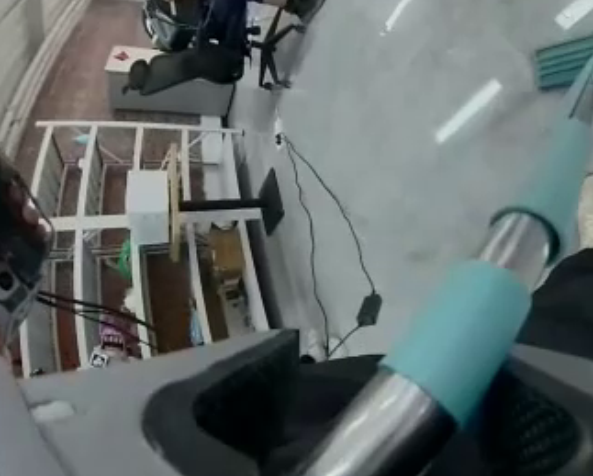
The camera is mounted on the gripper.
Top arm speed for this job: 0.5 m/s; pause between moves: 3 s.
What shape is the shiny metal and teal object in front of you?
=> It is a long, round tube, like a cylinder.
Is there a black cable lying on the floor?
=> Yes, there is.
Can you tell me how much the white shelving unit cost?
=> I can't tell what the shelving unit cost just by looking at it.
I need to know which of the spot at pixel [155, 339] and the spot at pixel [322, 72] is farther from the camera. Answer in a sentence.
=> Between the spot at pixel [155, 339] and the spot at pixel [322, 72], the greater distance from the camera belongs to the spot at pixel [155, 339].
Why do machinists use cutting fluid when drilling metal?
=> It cools and lubricates the drill bit, which helps it cut cleanly and last longer.
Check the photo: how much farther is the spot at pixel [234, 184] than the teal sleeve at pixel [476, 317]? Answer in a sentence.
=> From the camera, the spot at pixel [234, 184] is more distant than the teal sleeve at pixel [476, 317] by 2.55 m.
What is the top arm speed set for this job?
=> 0.5 m/s
